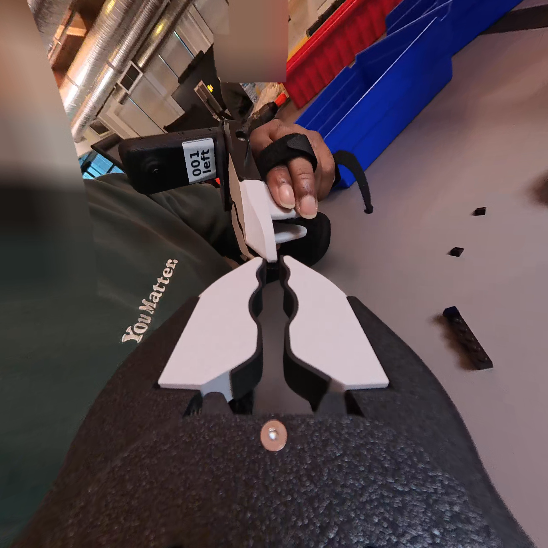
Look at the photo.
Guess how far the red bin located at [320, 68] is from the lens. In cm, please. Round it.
66 centimeters
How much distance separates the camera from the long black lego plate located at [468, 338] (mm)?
176 millimeters
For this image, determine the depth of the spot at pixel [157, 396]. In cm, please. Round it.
6 centimeters
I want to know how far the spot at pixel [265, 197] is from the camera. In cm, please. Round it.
15 centimeters
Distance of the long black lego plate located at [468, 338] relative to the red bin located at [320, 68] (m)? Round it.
0.81 meters
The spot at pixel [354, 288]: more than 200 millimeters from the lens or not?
yes
